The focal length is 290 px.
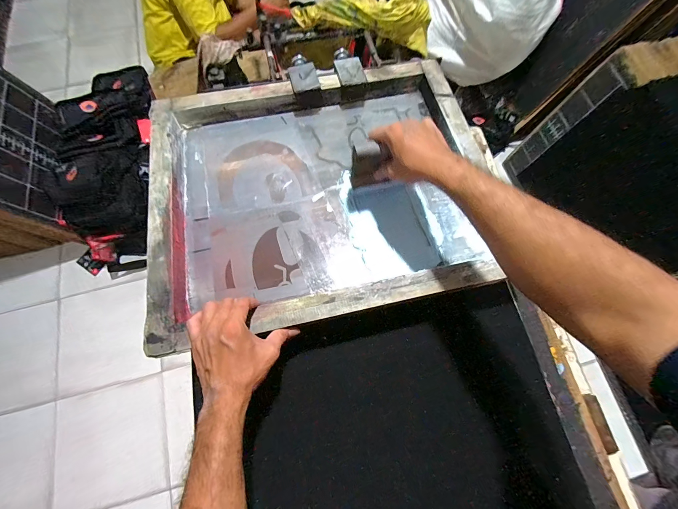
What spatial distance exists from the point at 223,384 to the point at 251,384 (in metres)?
0.03

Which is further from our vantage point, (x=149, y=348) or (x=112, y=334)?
(x=112, y=334)

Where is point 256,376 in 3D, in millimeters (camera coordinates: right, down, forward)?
(-98, 145, 347)

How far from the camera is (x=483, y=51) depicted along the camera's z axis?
1069mm

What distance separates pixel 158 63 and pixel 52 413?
58.91 inches

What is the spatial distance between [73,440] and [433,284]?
1.40 m

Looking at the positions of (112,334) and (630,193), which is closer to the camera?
(630,193)

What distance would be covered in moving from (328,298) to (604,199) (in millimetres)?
1232

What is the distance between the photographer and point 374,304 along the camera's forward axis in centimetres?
42.3

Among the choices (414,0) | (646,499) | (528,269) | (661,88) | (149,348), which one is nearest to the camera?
(528,269)

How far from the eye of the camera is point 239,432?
1.008 ft

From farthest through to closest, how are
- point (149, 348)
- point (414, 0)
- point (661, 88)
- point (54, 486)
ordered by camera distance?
1. point (54, 486)
2. point (661, 88)
3. point (414, 0)
4. point (149, 348)

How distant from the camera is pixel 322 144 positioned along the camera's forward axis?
572 mm

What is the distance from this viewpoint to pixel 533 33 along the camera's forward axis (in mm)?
1021

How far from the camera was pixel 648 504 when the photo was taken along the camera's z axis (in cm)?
46.6

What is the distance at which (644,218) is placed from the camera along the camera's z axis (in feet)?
3.26

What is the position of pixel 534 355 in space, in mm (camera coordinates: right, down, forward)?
(320, 165, 479)

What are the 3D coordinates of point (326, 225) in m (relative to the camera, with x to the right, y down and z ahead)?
(-0.021, -0.051, 0.506)

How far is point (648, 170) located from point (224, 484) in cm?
137.2

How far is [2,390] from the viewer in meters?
1.05

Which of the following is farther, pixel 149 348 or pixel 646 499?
pixel 646 499

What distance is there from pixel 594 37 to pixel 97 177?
6.030 ft

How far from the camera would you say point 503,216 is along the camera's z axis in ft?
1.00
